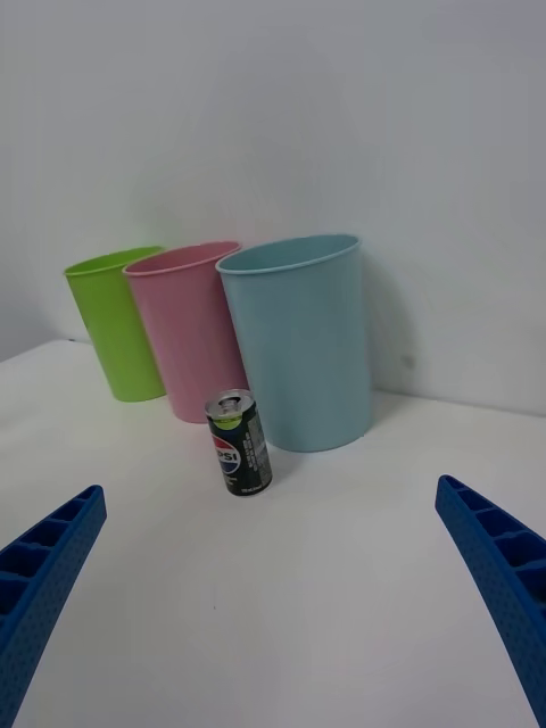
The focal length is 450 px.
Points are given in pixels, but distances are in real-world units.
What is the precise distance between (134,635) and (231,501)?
15.8cm

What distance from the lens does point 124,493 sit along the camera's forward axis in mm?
522

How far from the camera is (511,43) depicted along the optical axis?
1.274 ft

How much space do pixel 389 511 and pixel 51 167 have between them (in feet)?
2.81

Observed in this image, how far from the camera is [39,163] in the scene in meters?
0.87

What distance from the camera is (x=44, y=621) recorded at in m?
0.10

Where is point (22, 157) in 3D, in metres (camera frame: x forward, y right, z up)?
(0.891, -0.496, 0.423)

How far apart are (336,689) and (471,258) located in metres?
0.42

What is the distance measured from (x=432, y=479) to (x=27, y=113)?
0.92 meters

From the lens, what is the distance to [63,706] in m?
0.31

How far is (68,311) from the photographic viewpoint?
1058 mm

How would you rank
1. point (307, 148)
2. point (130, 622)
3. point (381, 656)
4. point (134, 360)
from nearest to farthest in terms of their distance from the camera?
point (381, 656) < point (130, 622) < point (307, 148) < point (134, 360)

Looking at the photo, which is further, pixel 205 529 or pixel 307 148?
pixel 307 148

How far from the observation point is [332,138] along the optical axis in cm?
51.5

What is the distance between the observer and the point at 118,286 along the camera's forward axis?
0.66 meters

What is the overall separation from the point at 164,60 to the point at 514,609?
719 millimetres

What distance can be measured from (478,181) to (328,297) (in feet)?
0.63

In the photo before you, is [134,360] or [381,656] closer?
[381,656]

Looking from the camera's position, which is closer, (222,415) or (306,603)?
(306,603)

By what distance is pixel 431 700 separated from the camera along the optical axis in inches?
10.71

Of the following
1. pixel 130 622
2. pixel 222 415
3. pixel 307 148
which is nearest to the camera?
pixel 130 622

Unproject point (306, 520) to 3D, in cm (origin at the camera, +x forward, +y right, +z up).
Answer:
(42.9, 3.7, -14.7)

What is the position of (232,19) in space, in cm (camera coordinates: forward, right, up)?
(52.4, -4.2, 41.3)
